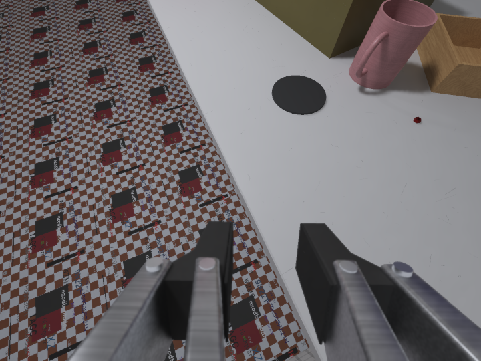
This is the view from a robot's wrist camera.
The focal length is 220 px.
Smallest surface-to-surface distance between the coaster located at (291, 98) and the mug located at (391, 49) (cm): 5.4
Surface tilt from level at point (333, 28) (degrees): 90
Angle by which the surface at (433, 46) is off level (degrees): 90
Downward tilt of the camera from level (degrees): 62
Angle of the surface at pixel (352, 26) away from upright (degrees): 0
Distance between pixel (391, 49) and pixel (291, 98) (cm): 16.8
